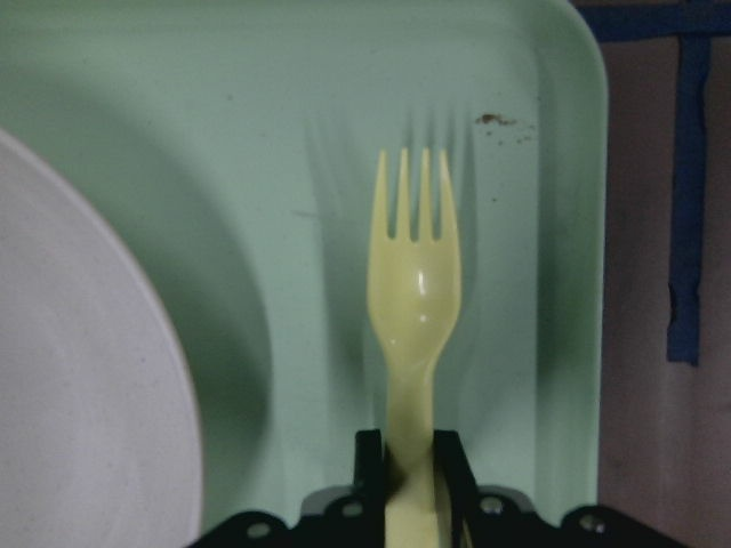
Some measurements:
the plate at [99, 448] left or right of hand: Left.
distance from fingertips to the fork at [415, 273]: 60 mm.
